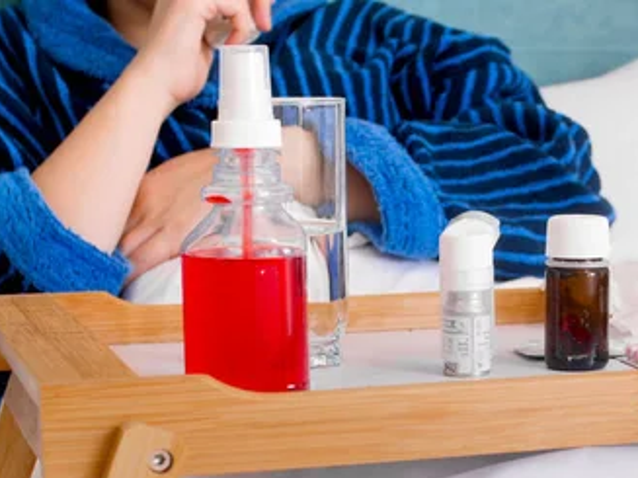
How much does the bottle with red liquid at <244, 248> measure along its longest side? 0.17 m.
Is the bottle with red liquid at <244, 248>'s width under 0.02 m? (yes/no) No.
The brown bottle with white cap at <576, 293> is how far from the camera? 1.22 m.
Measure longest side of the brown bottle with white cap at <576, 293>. 0.08 m.
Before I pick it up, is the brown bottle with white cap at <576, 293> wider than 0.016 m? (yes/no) Yes.
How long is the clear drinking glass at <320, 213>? 0.15 m.
